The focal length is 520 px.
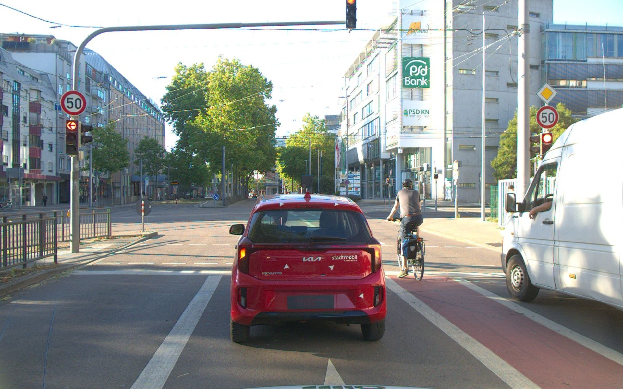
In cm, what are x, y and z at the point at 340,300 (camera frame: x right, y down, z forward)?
(23, 101, 506)

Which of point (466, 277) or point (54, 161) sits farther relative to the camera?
point (54, 161)

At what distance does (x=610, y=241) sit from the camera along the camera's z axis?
19.0 feet

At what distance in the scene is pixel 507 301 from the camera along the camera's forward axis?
25.3 feet

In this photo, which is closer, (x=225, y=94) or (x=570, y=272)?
(x=570, y=272)

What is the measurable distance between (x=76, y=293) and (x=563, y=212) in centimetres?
695

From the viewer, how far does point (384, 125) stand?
75.6 metres

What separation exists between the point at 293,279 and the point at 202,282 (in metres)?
4.31

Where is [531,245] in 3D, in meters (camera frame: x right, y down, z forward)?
(3.10, 0.75, 7.56)

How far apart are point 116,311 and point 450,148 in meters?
58.9

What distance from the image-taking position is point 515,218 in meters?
8.11

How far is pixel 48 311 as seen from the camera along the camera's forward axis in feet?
22.1

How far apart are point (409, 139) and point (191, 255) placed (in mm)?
56804

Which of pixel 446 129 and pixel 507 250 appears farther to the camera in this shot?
pixel 446 129

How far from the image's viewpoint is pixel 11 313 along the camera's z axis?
6.59 m

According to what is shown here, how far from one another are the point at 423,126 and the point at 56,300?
6299 cm

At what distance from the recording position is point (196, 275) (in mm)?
9628

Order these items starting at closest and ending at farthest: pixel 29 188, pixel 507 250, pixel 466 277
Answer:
pixel 507 250 → pixel 466 277 → pixel 29 188

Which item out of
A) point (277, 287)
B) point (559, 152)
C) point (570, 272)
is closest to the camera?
point (277, 287)

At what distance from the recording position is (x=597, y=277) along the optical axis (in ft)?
19.8

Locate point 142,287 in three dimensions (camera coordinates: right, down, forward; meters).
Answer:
(-2.80, 1.47, 8.44)

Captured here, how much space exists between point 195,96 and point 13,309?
245 ft

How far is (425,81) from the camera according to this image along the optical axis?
66.7m
